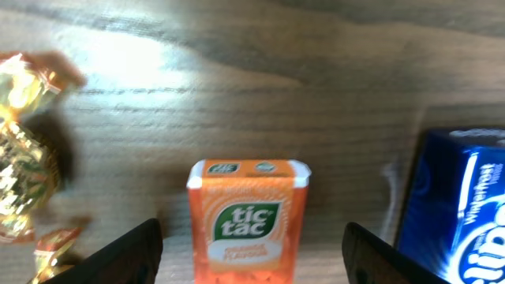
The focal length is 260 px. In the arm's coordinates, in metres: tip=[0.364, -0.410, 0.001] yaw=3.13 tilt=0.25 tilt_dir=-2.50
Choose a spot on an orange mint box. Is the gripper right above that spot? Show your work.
Orange mint box: at (248, 221)
Spot straight below the gripper: (247, 237)
Error right in the picture ≈ -0.001 m
Error up in the picture ≈ 0.013 m
Picture right, in the arm's axes = (cos(yaw), sin(yaw)) = (cos(3.13), sin(3.13)) = (-1.000, 0.012)
Picture up, in the arm's axes = (-sin(yaw), cos(yaw)) = (-0.012, -1.000)
Move = error right × picture right + error up × picture up = -0.001 × (-1.000, 0.012) + 0.013 × (-0.012, -1.000) = (0.001, -0.013) m
Goal = tip + move = (0.364, -0.410) + (0.001, -0.013) = (0.365, -0.423) m
Length of the move = √(0.001² + (-0.013)²) = 0.013 m
Lined up (within 0.02 m)? 0.013 < 0.02, so yes
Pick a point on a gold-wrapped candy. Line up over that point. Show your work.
Gold-wrapped candy: at (23, 173)
Spot straight below the gripper: (247, 237)
Error right in the picture ≈ -0.070 m
Error up in the picture ≈ 0.031 m
Picture right, in the arm's axes = (cos(yaw), sin(yaw)) = (cos(3.13), sin(3.13)) = (-1.000, 0.012)
Picture up, in the arm's axes = (-sin(yaw), cos(yaw)) = (-0.012, -1.000)
Move = error right × picture right + error up × picture up = -0.070 × (-1.000, 0.012) + 0.031 × (-0.012, -1.000) = (0.070, -0.032) m
Goal = tip + move = (0.364, -0.410) + (0.070, -0.032) = (0.434, -0.442) m
Length of the move = √(0.070² + (-0.032)²) = 0.077 m
Lined up before the move (within 0.02 m)? 0.077 ≥ 0.02, so no
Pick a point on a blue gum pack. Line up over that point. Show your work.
Blue gum pack: at (462, 206)
Spot straight below the gripper: (247, 237)
Error right in the picture ≈ 0.067 m
Error up in the picture ≈ 0.018 m
Picture right, in the arm's axes = (cos(yaw), sin(yaw)) = (cos(3.13), sin(3.13)) = (-1.000, 0.012)
Picture up, in the arm's axes = (-sin(yaw), cos(yaw)) = (-0.012, -1.000)
Move = error right × picture right + error up × picture up = 0.067 × (-1.000, 0.012) + 0.018 × (-0.012, -1.000) = (-0.067, -0.017) m
Goal = tip + move = (0.364, -0.410) + (-0.067, -0.017) = (0.297, -0.427) m
Length of the move = √((-0.067)² + (-0.017)²) = 0.069 m
Lined up before the move (within 0.02 m)? 0.069 ≥ 0.02, so no
